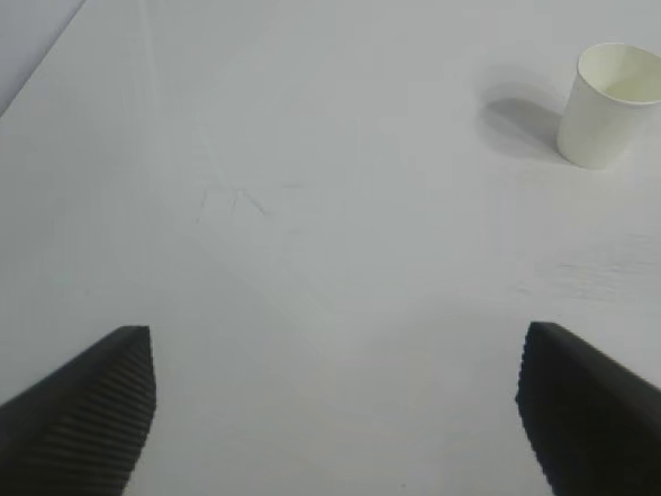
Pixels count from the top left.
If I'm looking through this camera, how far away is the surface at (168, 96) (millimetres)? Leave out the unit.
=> 556
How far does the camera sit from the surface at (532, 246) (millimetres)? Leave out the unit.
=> 454
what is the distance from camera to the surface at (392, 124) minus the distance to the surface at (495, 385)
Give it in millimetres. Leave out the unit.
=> 146
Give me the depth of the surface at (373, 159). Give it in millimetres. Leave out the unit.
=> 509
